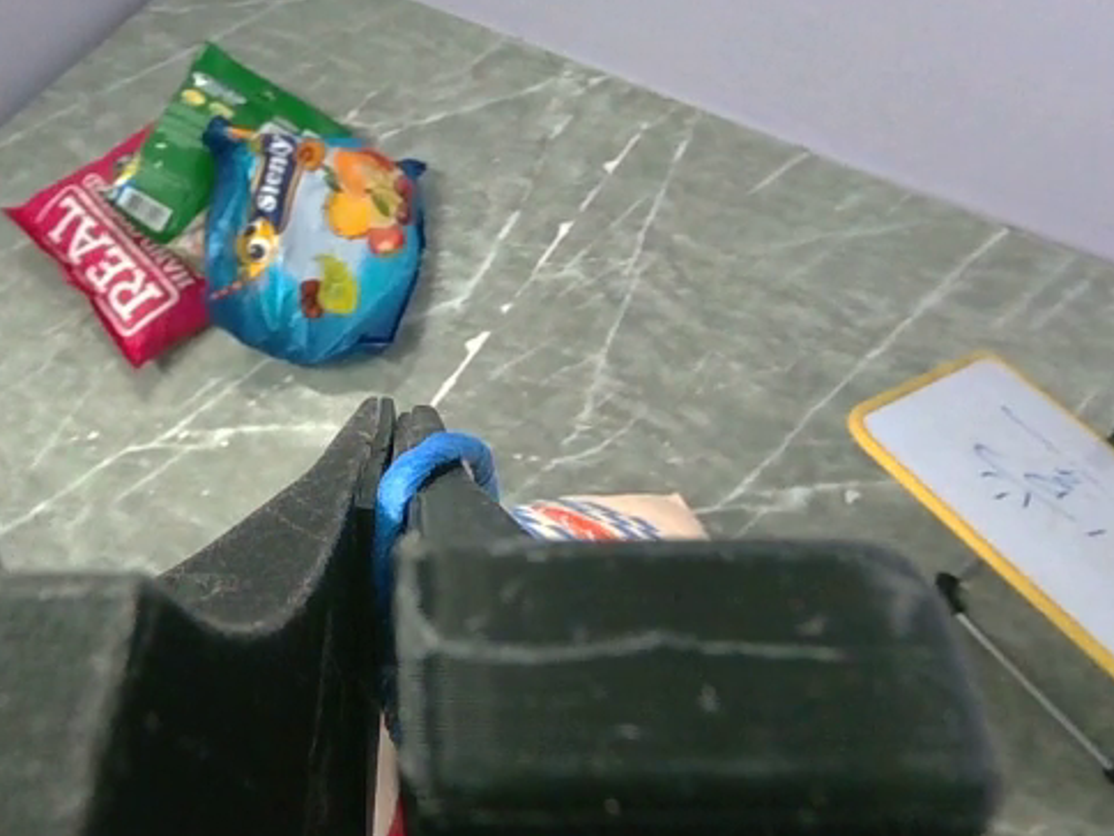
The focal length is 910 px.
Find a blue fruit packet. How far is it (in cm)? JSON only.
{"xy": [316, 242], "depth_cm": 63.8}
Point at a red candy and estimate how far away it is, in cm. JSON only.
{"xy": [148, 300], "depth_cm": 65.0}
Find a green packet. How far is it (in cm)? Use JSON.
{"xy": [164, 190], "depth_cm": 66.3}
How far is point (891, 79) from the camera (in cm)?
63.7
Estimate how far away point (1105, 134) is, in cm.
57.5
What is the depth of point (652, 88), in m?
0.766
